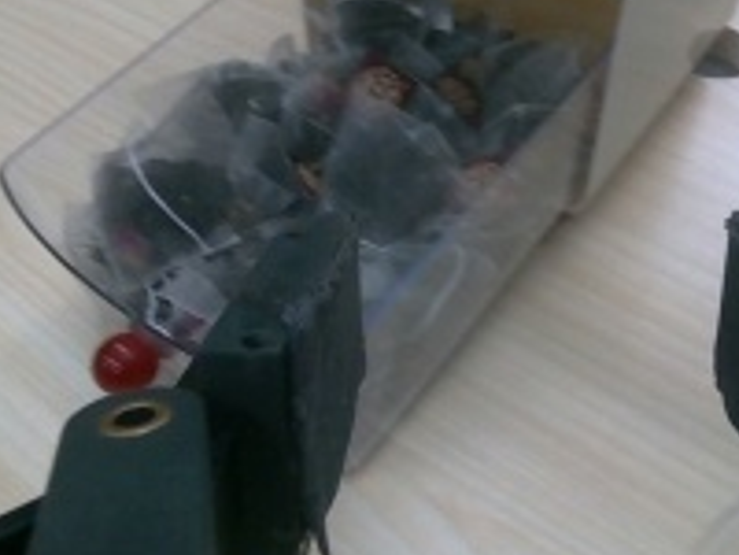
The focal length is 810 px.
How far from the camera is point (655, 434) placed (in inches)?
9.42

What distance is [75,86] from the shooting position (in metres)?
0.36

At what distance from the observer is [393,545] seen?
22.4 cm

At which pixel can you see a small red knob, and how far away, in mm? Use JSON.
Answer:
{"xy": [127, 364], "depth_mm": 224}

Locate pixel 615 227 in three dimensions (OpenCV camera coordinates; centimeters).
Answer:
(9.2, -1.9, 29.3)

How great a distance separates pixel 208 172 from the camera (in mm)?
235

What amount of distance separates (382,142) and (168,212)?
0.07 meters

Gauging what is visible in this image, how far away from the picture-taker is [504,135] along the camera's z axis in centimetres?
25.2

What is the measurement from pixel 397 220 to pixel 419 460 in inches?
2.82

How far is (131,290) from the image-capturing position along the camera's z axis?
225 millimetres

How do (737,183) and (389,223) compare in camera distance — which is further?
(737,183)

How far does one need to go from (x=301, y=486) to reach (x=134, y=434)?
0.68 inches

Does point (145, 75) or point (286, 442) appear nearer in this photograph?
point (286, 442)

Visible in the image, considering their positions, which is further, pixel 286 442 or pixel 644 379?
pixel 644 379

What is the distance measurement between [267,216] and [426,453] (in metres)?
0.09

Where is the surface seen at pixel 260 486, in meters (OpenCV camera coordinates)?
(-0.010, 0.019, 0.078)

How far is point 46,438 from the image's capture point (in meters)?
0.25

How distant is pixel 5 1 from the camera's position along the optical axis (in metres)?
0.41
